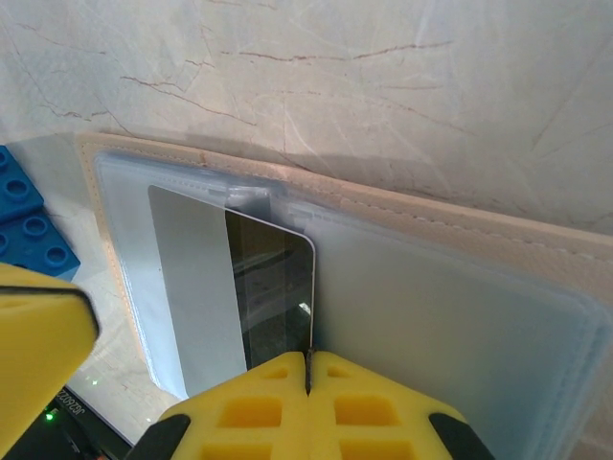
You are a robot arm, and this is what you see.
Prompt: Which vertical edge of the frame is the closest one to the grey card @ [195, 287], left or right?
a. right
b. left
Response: b

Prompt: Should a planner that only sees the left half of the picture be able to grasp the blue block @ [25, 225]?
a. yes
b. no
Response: a

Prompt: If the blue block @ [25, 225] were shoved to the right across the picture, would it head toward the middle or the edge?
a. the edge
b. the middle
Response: b

